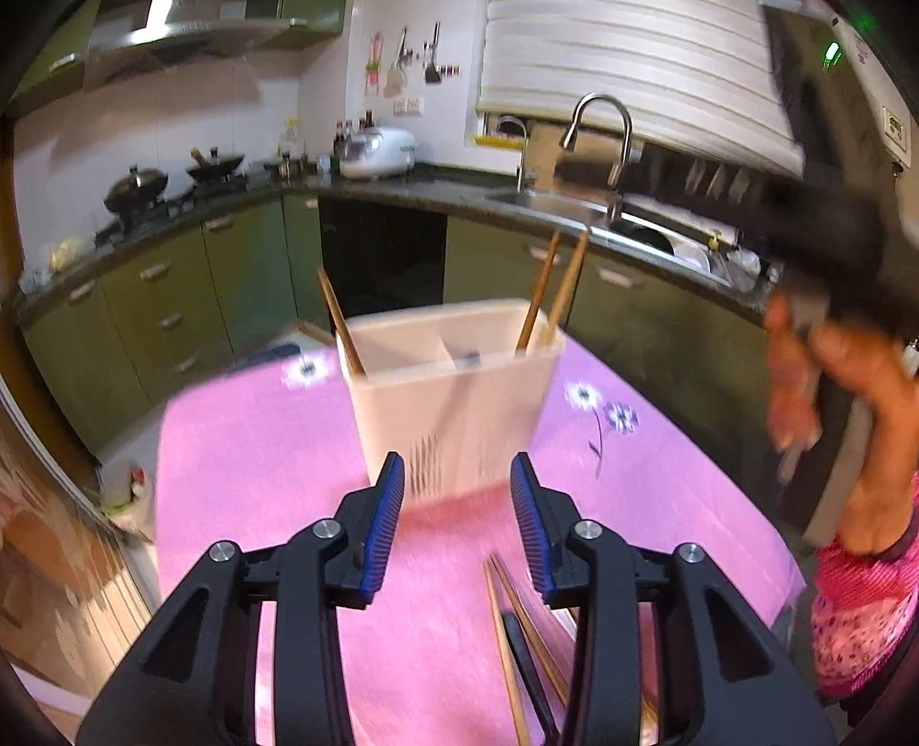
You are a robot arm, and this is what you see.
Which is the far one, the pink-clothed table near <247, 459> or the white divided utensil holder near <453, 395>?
The pink-clothed table
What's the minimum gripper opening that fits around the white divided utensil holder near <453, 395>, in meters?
0.133 meters
